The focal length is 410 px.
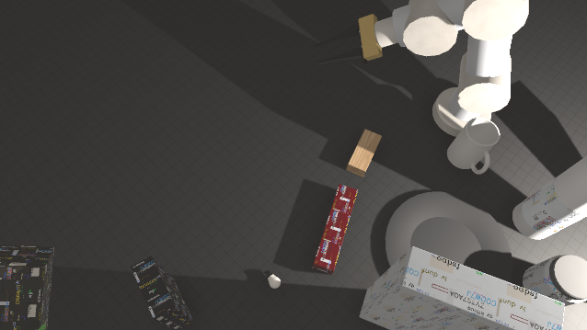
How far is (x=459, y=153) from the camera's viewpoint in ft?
3.088

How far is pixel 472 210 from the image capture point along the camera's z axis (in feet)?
2.994

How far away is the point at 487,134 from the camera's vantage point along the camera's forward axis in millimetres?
939

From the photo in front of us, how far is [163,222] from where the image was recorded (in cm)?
88.0

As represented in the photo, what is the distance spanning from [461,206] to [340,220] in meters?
0.279

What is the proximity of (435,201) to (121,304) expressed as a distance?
695 mm

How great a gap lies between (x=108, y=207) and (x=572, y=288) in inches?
36.82

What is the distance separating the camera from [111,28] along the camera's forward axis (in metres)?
1.138

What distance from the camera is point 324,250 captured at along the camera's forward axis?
2.730 feet

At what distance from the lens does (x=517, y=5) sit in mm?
694

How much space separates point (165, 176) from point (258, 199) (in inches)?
8.79

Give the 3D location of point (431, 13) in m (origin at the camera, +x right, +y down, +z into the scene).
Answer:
(0.260, -0.287, 0.788)

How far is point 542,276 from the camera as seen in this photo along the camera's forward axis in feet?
2.584

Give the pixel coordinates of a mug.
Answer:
(471, 151)

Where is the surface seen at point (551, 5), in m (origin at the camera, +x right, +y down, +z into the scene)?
(0.772, -0.475, 1.254)
